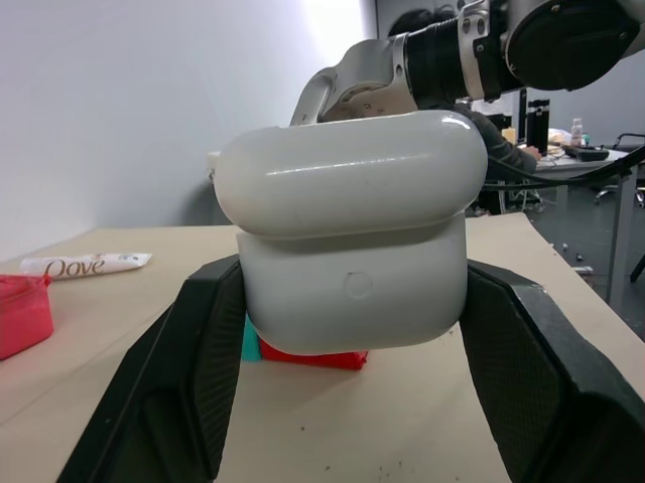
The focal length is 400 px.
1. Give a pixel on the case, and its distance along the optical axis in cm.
(354, 243), 8.3 centimeters
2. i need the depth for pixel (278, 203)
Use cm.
~7.6 centimeters
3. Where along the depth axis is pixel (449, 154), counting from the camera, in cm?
~7.4 centimeters
